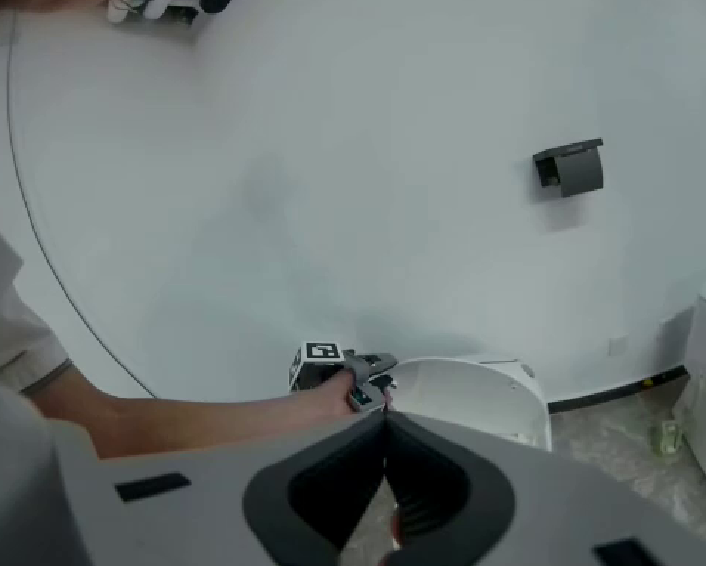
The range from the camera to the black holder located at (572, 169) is 0.372m.
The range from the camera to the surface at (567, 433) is 0.573m.
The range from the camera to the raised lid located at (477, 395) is 0.515m.
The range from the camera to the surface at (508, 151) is 0.502m.
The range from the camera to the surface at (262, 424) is 0.214m.
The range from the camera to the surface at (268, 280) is 1.040m.
